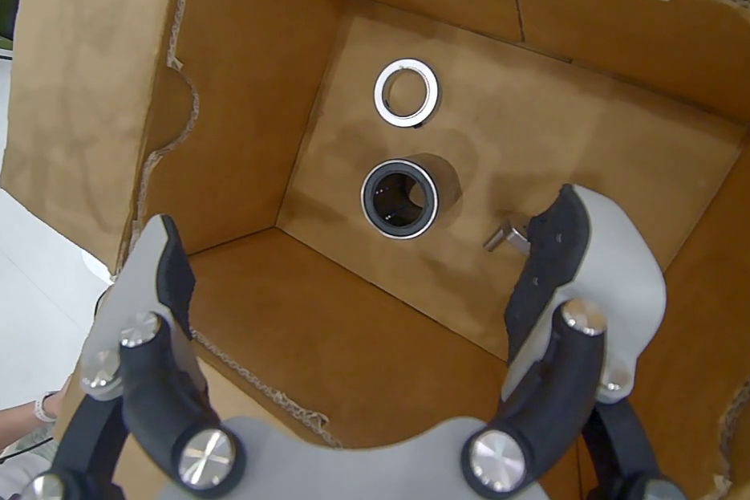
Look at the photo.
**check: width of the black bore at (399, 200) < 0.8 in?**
no

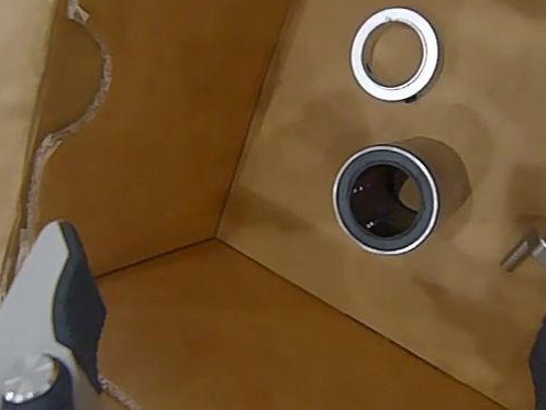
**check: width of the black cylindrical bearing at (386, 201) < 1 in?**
no

